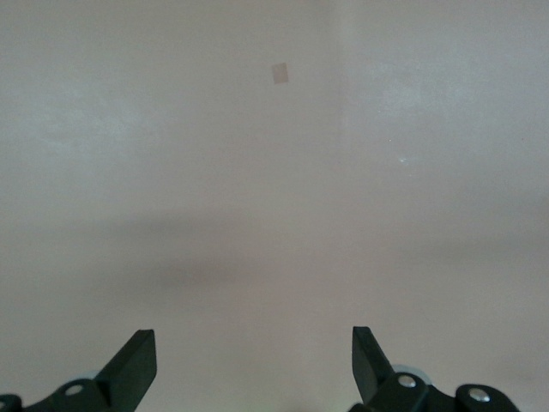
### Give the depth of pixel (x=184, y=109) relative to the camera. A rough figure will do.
55 cm

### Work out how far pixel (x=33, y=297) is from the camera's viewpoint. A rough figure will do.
61 cm

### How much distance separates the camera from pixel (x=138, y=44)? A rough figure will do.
53 cm

